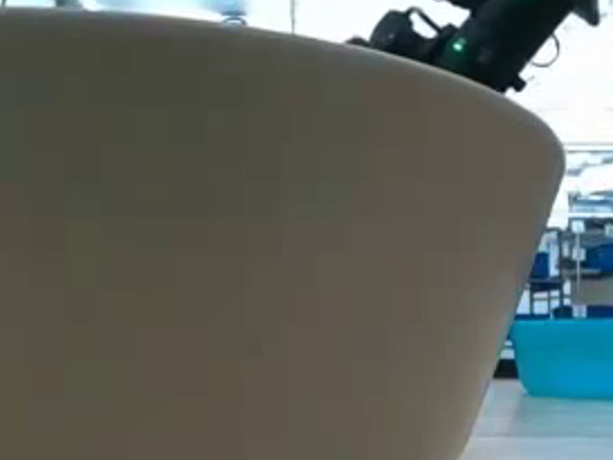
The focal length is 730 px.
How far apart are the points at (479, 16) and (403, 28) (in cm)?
6.4
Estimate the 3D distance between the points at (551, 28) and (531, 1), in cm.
2.7
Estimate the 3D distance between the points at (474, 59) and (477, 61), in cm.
0.3
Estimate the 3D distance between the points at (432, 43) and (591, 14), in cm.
11.1
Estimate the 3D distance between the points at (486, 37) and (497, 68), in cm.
2.3
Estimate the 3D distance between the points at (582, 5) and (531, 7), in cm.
3.3
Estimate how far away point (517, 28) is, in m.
0.505
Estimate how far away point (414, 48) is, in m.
0.556
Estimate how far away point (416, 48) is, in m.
0.555
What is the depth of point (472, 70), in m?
0.517
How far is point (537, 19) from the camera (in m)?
0.503
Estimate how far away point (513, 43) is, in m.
0.509
